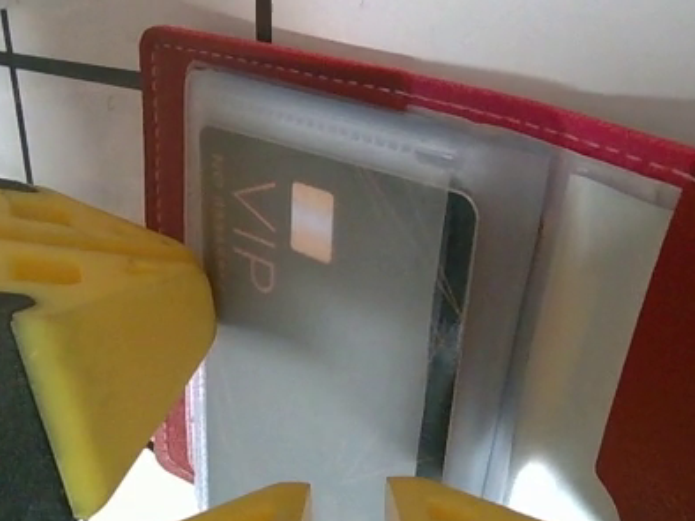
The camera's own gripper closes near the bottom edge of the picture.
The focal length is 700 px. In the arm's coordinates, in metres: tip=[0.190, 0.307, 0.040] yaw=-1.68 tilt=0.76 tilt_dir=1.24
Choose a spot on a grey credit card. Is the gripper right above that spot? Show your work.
Grey credit card: pixel (316, 304)
Going straight down, the gripper lands at: (430, 456)
Gap right in the image ~ -0.021 m
Gap up in the image ~ 0.020 m
Image right, in the arm's axes = (cos(yaw), sin(yaw)) = (cos(-1.68), sin(-1.68)) = (-0.109, -0.994)
Image up, in the arm's axes = (-sin(yaw), cos(yaw)) = (0.994, -0.109)
Move = gap right * image right + gap up * image up = -0.021 * (-0.109, -0.994) + 0.020 * (0.994, -0.109) = (0.022, 0.019) m
New position = tip + move = (0.190, 0.307) + (0.022, 0.019) = (0.212, 0.326) m
Distance to move = sqrt(0.022**2 + 0.019**2) = 0.029 m
Lined up (within 0.02 m)? 0.029 >= 0.02, so no
